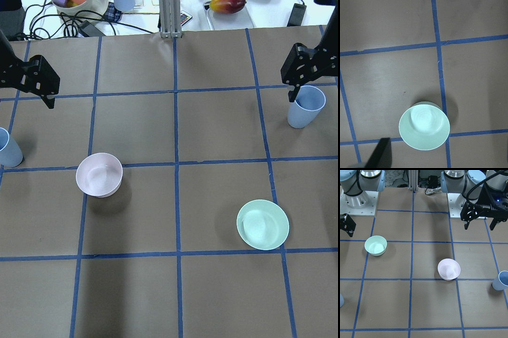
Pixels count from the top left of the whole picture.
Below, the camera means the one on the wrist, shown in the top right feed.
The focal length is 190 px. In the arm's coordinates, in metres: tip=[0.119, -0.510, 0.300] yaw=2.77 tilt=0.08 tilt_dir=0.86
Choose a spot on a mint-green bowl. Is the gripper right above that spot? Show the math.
Mint-green bowl: at (424, 126)
Going straight down, the gripper lands at: (442, 72)
Offset right in the picture ≈ -0.049 m
Offset up in the picture ≈ -0.141 m
Picture right, in the arm's axes = (cos(yaw), sin(yaw)) = (cos(2.77), sin(2.77)) = (-0.932, 0.363)
Picture up, in the arm's axes = (-sin(yaw), cos(yaw)) = (-0.363, -0.932)
Move = offset right × picture right + offset up × picture up = -0.049 × (-0.932, 0.363) + (-0.141) × (-0.363, -0.932) = (0.097, 0.114) m
New position = tip + move = (0.119, -0.510) + (0.097, 0.114) = (0.216, -0.396) m
Length of the move = √(0.097² + 0.114²) = 0.150 m
Lined up (within 0.02 m)? 0.150 ≥ 0.02, so no
